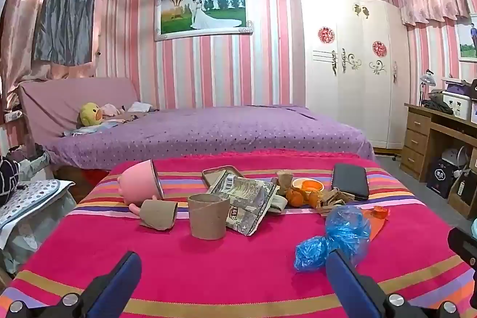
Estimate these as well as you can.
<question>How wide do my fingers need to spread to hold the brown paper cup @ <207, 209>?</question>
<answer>5.1 cm</answer>
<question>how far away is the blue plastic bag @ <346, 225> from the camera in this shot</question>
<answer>22.2 cm</answer>
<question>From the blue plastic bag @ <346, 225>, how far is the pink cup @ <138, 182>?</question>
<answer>32.0 cm</answer>
